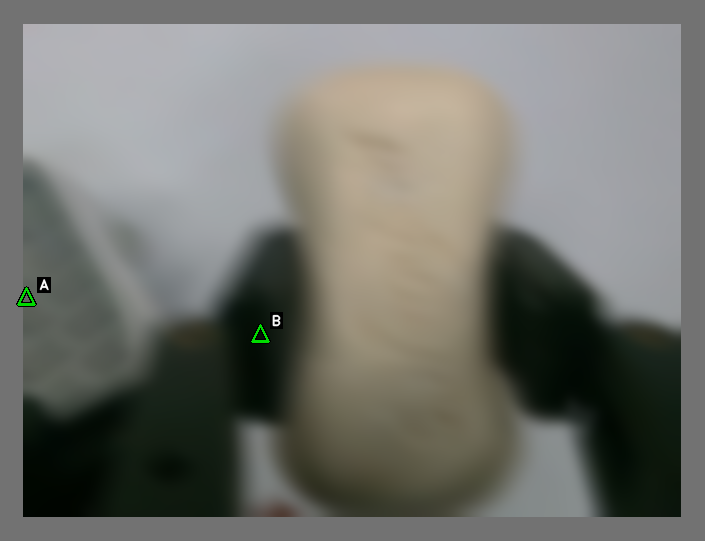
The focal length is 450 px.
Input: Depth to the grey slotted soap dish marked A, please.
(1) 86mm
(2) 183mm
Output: (2)
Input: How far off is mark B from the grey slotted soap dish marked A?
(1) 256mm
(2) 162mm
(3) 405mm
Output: (2)
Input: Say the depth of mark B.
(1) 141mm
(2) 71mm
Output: (2)
